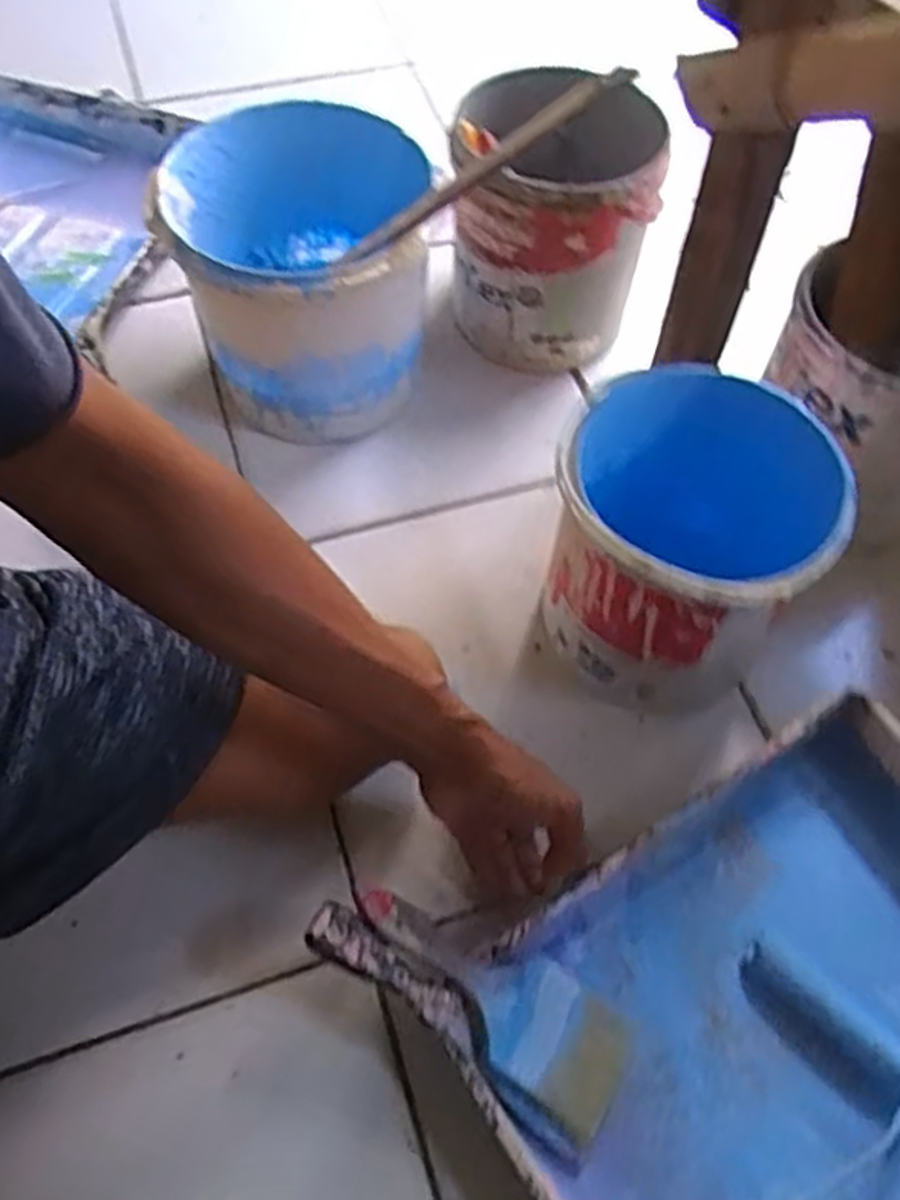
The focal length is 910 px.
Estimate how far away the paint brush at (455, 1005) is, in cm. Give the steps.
Edges: (327, 902), (574, 1175)
Real span parallel to the image plane ≈ 21.6 cm
Apparent span = √((574 − 327)² + (1175 − 902)²) = 368 px
Depth = focal length × real span / apparent span = 910 × 21.6 / 368 = 53.4 cm
